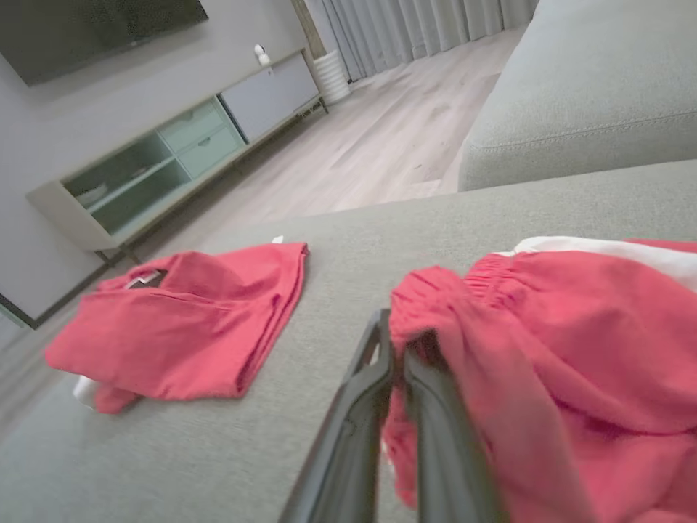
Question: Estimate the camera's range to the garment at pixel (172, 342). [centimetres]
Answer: 28.0 cm

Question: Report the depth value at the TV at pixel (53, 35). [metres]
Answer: 1.586 m

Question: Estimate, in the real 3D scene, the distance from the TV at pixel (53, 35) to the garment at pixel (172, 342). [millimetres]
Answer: 2312 mm

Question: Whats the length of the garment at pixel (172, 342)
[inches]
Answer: 7.6 in

